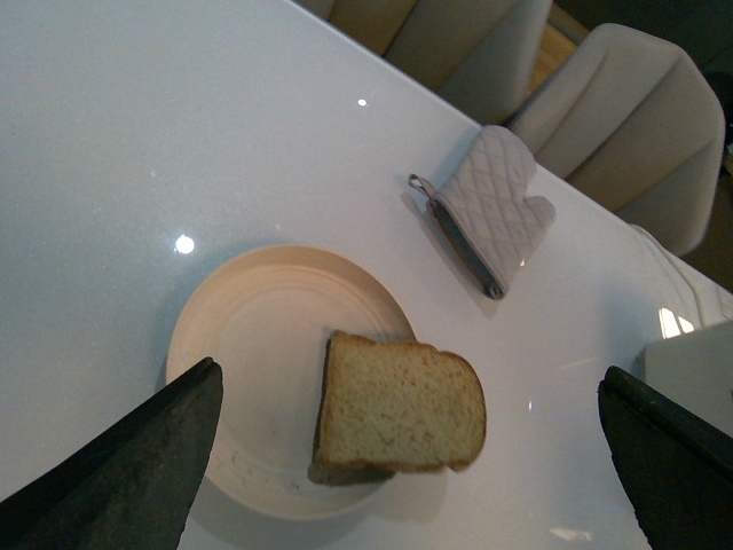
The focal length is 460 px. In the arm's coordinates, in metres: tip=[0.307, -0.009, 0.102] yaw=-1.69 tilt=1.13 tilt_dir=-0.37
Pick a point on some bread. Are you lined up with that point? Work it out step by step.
Bread: pixel (397, 403)
Spot straight below the gripper: (178, 494)
Gap right in the picture ≈ 0.146 m
Gap up in the picture ≈ 0.071 m
Picture right, in the arm's axes = (cos(yaw), sin(yaw)) = (cos(-1.69), sin(-1.69)) = (-0.119, -0.993)
Picture up, in the arm's axes = (-sin(yaw), cos(yaw)) = (0.993, -0.119)
Move = gap right * picture right + gap up * picture up = 0.146 * (-0.119, -0.993) + 0.071 * (0.993, -0.119) = (0.053, -0.153) m
Target = tip + move = (0.307, -0.009) + (0.053, -0.153) = (0.360, -0.162) m
Length of the move = sqrt(0.053^2 + (-0.153)^2) = 0.162 m
Lined up (within 0.02 m)? 0.162 >= 0.02, so no
